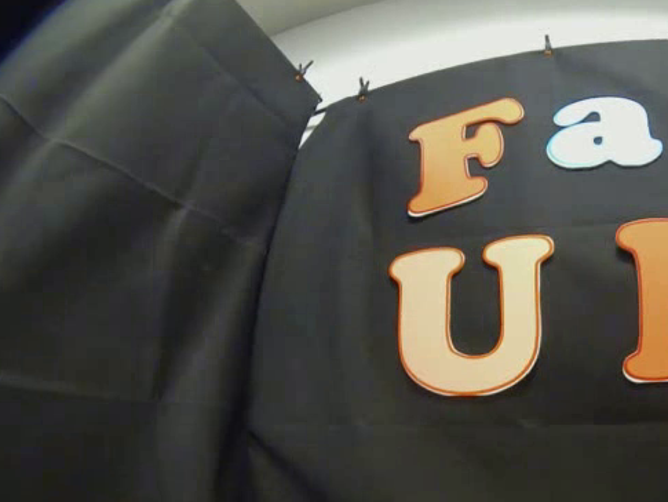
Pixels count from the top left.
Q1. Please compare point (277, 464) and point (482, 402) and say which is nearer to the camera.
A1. point (482, 402)

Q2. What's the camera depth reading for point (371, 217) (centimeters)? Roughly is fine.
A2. 105 centimetres

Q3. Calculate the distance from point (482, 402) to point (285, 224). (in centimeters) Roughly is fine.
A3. 70 centimetres

